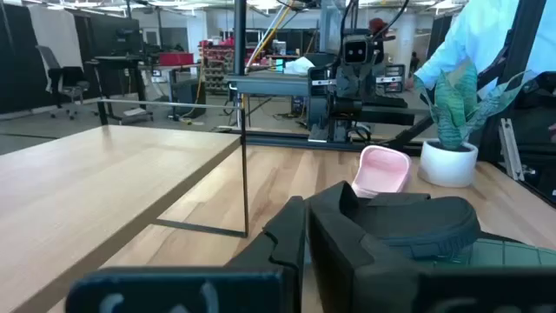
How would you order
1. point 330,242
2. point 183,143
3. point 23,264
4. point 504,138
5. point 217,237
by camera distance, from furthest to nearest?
point 504,138, point 217,237, point 183,143, point 23,264, point 330,242

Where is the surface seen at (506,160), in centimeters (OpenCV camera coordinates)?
(50.5, 0.3, 62.0)

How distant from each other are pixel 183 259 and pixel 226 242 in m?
0.058

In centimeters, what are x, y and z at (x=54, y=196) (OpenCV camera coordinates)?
(-16.4, 2.7, 20.2)

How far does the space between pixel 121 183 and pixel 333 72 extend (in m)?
0.557

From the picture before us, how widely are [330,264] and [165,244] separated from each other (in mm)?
361

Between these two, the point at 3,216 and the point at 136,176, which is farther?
the point at 136,176

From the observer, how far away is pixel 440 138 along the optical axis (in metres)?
0.565

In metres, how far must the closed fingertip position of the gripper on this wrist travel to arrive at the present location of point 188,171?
0.165

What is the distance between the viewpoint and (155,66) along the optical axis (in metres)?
3.480

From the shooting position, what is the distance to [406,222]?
0.907ft

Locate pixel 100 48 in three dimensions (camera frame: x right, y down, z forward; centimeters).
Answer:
(-216.3, -133.2, 334.2)

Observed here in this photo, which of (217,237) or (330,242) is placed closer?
(330,242)

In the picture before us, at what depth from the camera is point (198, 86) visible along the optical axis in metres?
3.594

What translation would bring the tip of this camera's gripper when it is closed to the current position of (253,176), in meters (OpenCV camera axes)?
(-0.065, 0.015, 0.461)

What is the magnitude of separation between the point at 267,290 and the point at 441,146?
632 mm

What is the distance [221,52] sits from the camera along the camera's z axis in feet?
12.812

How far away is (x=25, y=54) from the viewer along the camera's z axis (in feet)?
10.844

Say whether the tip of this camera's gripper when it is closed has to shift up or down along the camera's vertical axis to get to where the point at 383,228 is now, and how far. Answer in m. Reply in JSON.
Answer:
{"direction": "down", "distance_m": 0.049}

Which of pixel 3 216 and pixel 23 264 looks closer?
pixel 23 264

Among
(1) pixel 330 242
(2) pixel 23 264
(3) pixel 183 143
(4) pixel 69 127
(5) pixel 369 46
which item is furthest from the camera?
(4) pixel 69 127

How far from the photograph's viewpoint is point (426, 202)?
0.295 metres

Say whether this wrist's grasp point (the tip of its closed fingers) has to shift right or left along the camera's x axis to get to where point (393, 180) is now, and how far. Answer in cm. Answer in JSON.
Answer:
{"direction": "right", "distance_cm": 17.8}

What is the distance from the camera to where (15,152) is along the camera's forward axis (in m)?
0.278

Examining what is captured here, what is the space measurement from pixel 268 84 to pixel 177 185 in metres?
0.840

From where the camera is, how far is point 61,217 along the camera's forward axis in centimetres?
17.7

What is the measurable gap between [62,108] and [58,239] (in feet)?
14.901
